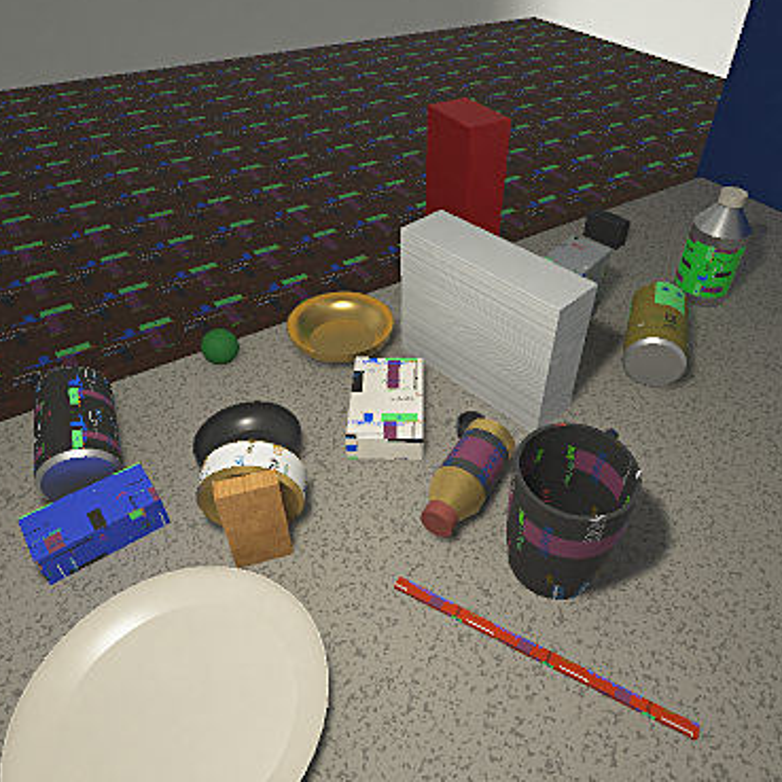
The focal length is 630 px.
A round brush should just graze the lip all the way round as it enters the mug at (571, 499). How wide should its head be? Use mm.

84

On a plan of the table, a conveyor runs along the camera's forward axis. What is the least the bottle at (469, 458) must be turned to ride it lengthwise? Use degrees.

32

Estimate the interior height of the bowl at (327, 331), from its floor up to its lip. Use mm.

25

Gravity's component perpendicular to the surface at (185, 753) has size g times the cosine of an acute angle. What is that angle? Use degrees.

0

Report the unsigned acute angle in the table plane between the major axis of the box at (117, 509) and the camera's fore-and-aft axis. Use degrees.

55

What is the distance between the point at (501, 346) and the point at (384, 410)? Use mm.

129

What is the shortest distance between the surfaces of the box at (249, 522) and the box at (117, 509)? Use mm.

68

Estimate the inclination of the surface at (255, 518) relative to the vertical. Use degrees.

0

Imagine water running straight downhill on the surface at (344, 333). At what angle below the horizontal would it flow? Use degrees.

0

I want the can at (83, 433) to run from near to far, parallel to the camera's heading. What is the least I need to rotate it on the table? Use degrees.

21

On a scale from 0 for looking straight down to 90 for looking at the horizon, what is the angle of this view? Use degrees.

47

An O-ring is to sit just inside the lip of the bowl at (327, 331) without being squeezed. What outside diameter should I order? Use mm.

118

